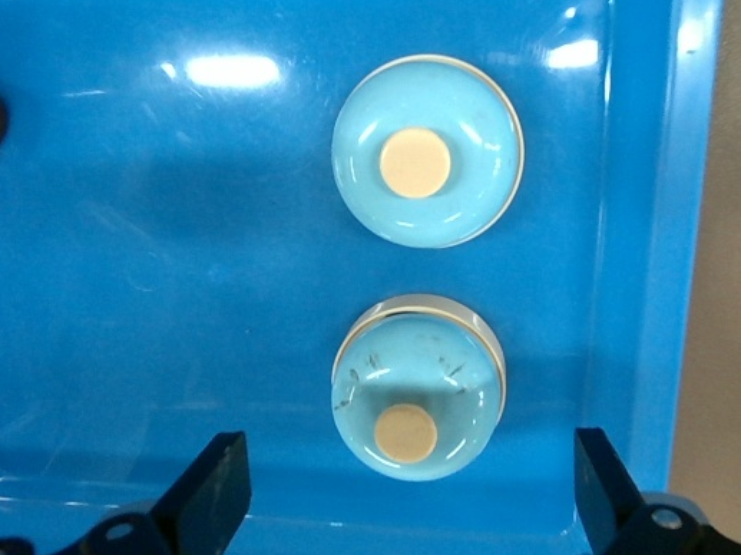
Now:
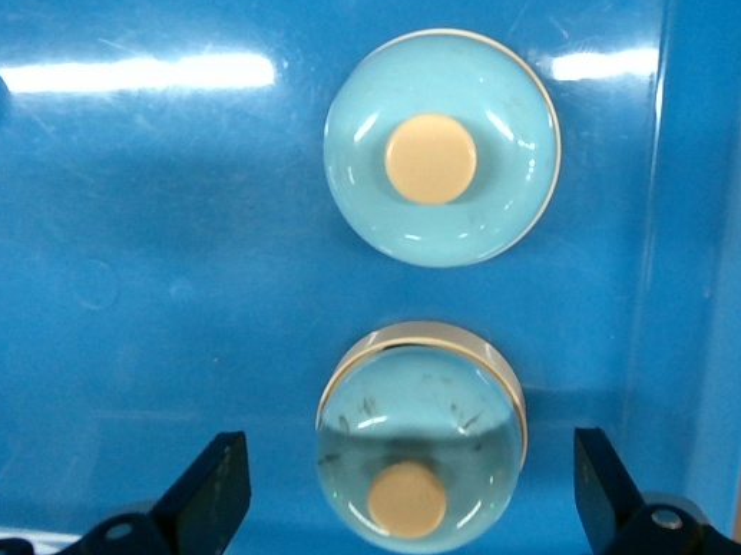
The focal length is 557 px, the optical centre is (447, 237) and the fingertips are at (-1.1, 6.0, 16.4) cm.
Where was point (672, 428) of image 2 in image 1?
[623, 378]
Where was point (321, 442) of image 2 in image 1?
[337, 391]
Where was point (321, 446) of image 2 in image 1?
[337, 394]
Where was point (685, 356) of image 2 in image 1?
[631, 318]
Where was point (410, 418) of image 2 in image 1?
[408, 369]
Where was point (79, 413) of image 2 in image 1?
[135, 381]
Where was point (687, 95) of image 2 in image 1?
[625, 103]
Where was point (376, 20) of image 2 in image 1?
[372, 47]
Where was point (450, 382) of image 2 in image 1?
[439, 340]
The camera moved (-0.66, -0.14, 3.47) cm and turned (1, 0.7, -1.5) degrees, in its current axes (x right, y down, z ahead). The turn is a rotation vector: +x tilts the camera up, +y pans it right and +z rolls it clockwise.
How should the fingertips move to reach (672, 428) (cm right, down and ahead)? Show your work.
In image 1: (623, 378)
Lens distortion: small
Corrected for the turn = (623, 378) rotated by (-1, -0.7, 1.5) degrees = (612, 392)
Shift in x = 612 - 672 = -60 px
Pixels from centre = 612 - 447 = 165 px
Depth = (focal length * move right - pixels from centre * move ahead) / shift = (557 * (-0.66) - 165 * 3.47) / (-60) = (-367.62 - 572.55) / (-60) = -940.17 / (-60) = 15.7 cm
Right of the camera = (x - centre x) * depth / focal length = (672 - 447) * 15.7 / 557 = 6.3 cm
Down from the camera = (y - centre y) * depth / focal length = (428 - 237) * 15.7 / 557 = 5.4 cm
Offset = (right, down, depth) - fingertips = (6.3, 5.4, 15.7) - (-1.1, 6.0, 16.4) = (7.4, -0.6, -0.7) cm
Would closing now pinch that exact spot? no
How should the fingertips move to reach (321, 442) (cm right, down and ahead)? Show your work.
In image 1: (337, 391)
Lens distortion: small
Corrected for the turn = (337, 391) rotated by (-1, -0.7, 1.5) degrees = (325, 399)
Shift in y = 399 - 442 = -43 px
Pixels from centre = 399 - 237 = 162 px
Depth = (focal length * move down - pixels from centre * move ahead) / shift = (557 * (-0.14) - 162 * 3.47) / (-43) = (-77.98 - 562.14) / (-43) = -640.12 / (-43) = 14.9 cm
Right of the camera = (x - centre x) * depth / focal length = (321 - 447) * 14.9 / 557 = -3.4 cm
Down from the camera = (y - centre y) * depth / focal length = (442 - 237) * 14.9 / 557 = 5.5 cm
Offset = (right, down, depth) - fingertips = (-3.4, 5.5, 14.9) - (-1.1, 6.0, 16.4) = (-2.3, -0.5, -1.5) cm
Would closing now pinch that exact spot? maybe
